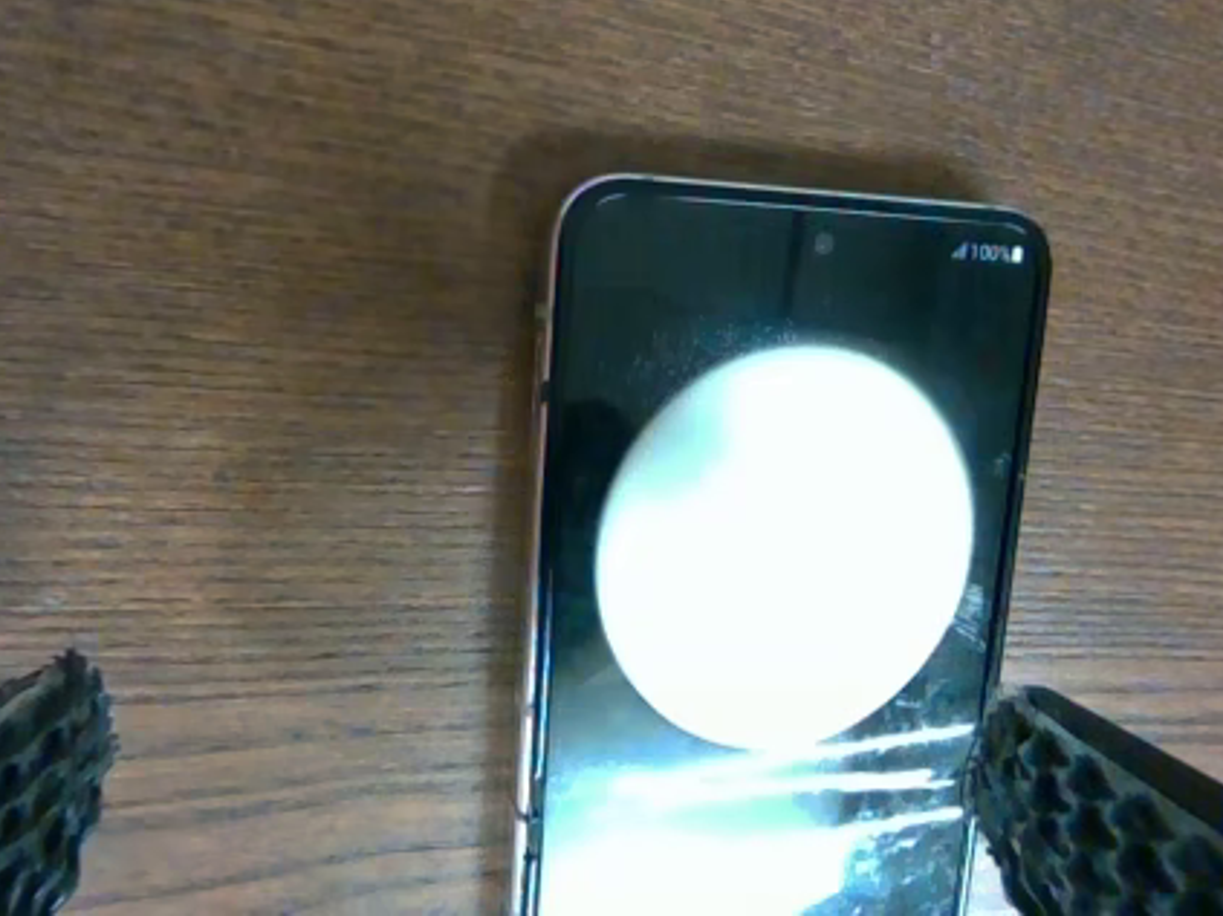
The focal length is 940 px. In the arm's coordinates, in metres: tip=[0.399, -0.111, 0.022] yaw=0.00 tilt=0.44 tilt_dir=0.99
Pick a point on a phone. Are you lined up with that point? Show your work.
Phone: at (787, 353)
Where the gripper would land: (495, 626)
Gap right in the image ≈ 0.038 m
Gap up in the image ≈ 0.037 m
Image right, in the arm's axes = (cos(yaw), sin(yaw)) = (cos(0.00), sin(0.00)) = (1.000, 0.000)
Image up, in the arm's axes = (-sin(yaw), cos(yaw)) = (0.000, 1.000)
Move = gap right × image right + gap up × image up = 0.038 × (1.000, 0.000) + 0.037 × (0.000, 1.000) = (0.038, 0.037) m
Goal = tip + move = (0.399, -0.111) + (0.038, 0.037) = (0.437, -0.074) m
Distance to move = √(0.038² + 0.037²) = 0.053 m
Lined up (within 0.02 m)? 0.053 ≥ 0.02, so no
